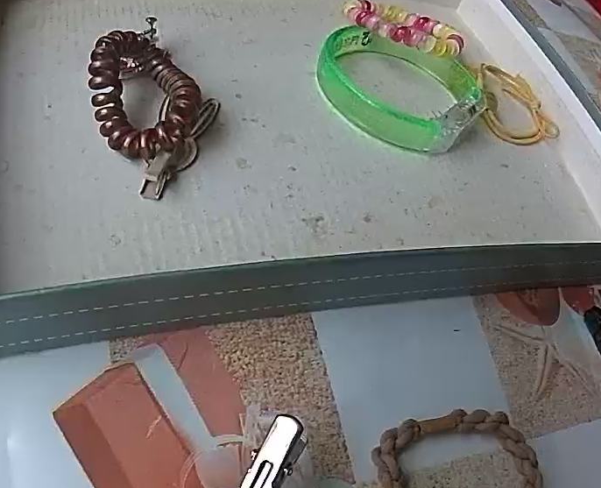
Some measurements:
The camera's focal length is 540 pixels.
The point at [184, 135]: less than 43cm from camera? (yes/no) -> yes
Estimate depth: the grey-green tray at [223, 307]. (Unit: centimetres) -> 15.0cm
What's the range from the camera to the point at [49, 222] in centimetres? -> 16.6cm
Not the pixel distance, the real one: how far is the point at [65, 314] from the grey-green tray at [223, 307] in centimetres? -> 4.4cm
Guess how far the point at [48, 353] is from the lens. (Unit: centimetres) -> 14.3cm
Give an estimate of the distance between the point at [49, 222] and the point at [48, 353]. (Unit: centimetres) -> 4.6cm
